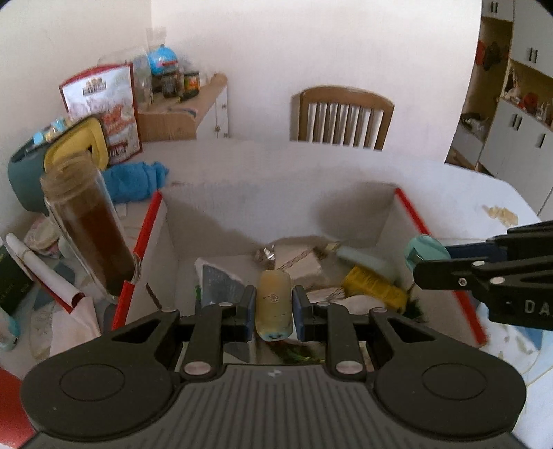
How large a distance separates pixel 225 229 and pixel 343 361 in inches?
10.10

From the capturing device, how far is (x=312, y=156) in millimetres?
544

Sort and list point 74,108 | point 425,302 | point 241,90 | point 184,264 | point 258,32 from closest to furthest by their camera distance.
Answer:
point 425,302 < point 184,264 < point 74,108 < point 258,32 < point 241,90

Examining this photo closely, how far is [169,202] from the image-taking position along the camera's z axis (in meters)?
0.268

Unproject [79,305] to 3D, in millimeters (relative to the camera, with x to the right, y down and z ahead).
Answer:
(-240, 93, 242)

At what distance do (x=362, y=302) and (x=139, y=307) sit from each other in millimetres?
201

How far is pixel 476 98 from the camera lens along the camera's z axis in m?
2.016

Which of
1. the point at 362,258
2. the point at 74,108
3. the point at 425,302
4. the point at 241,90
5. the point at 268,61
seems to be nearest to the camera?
the point at 425,302

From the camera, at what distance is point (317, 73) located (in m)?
1.006

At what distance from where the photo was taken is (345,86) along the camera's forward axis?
3.430 feet

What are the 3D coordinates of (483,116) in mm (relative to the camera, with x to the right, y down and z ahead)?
(2392, -1301, 2015)

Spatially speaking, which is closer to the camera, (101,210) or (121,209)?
(101,210)

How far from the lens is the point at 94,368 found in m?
0.050

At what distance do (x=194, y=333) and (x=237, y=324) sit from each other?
2.1 centimetres

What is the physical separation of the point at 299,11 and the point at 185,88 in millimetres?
588

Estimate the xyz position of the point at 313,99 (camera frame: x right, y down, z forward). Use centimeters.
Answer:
(17.1, -56.1, 100.9)

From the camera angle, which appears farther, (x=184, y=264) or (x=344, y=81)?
(x=344, y=81)

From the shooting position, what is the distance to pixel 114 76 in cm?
38.6

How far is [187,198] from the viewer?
26.9cm

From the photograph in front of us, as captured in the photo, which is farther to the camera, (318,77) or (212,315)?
(318,77)

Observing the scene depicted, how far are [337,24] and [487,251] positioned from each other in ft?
3.786

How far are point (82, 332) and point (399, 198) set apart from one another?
408mm

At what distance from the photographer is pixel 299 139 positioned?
1.137 m
